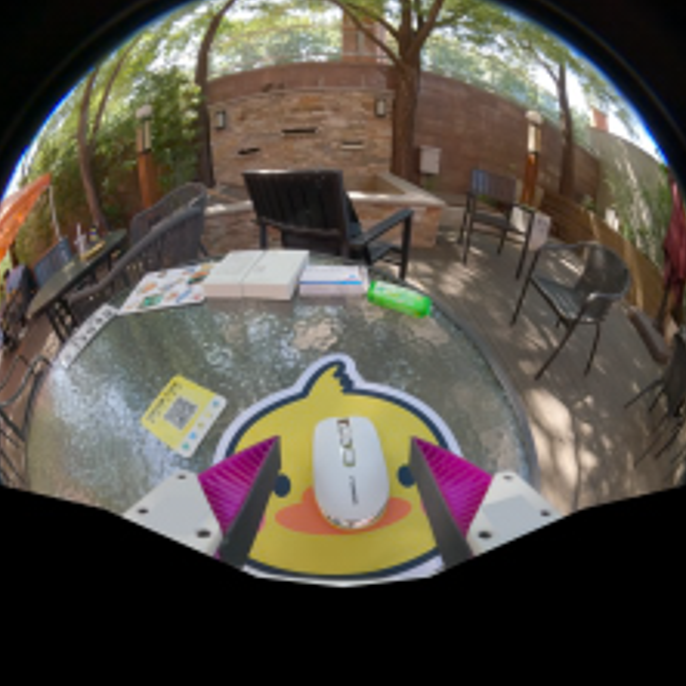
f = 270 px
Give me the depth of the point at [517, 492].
Looking through the camera, the point at [517, 492] is about 7.9 cm away.

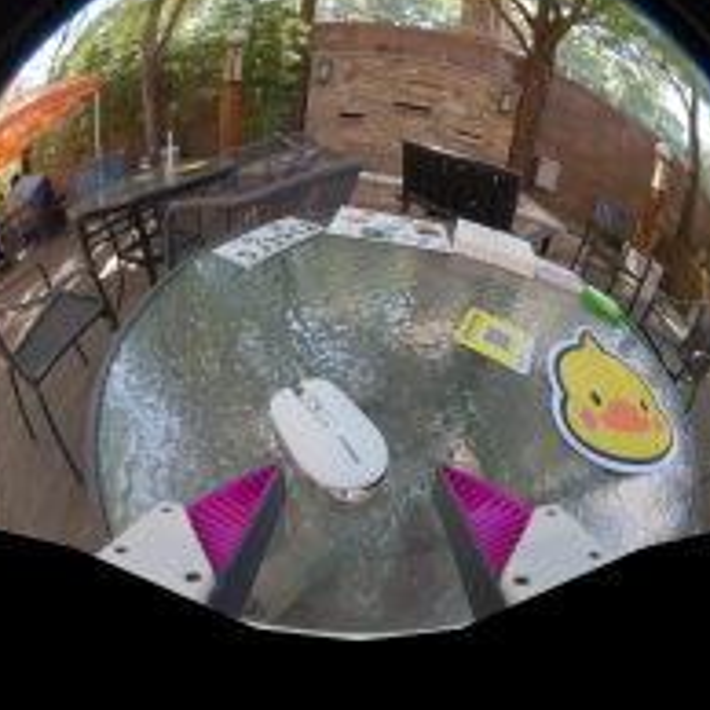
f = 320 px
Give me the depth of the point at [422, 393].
Looking through the camera, the point at [422, 393] is about 26.9 cm away.

